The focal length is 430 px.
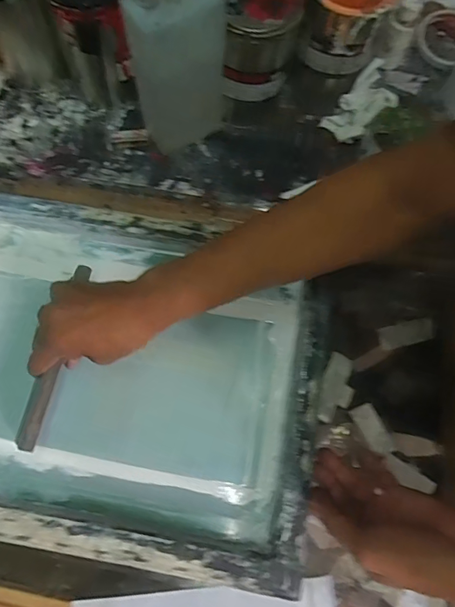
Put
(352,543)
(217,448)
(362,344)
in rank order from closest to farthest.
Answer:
(352,543) → (217,448) → (362,344)

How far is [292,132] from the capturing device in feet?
1.981

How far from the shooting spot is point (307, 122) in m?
0.606

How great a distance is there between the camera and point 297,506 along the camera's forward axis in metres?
0.416

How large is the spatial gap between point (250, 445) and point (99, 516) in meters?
0.169

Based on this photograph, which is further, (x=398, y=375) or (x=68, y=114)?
(x=68, y=114)

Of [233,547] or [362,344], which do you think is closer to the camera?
[233,547]

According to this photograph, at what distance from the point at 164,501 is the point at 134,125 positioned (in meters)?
0.484

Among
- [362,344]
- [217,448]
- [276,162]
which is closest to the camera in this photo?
[217,448]

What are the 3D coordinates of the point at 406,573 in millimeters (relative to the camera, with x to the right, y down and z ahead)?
(129, 194, 329)

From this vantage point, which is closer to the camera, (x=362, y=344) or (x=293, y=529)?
(x=293, y=529)

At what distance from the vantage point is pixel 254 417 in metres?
0.476

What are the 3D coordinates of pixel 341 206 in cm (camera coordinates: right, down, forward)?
(9.1, -7.8, 34.6)

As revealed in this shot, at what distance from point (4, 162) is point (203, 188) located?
27.2 centimetres

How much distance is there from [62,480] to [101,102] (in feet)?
1.608

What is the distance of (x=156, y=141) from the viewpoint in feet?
1.903

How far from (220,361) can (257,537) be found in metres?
0.178

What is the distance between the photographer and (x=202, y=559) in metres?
0.399

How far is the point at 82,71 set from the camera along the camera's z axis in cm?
54.8

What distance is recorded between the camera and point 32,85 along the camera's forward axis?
0.605 m

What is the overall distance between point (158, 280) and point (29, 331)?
21.7 centimetres

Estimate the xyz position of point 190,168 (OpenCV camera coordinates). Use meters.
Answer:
(-0.050, -0.186, 0.580)

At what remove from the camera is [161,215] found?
1.816ft
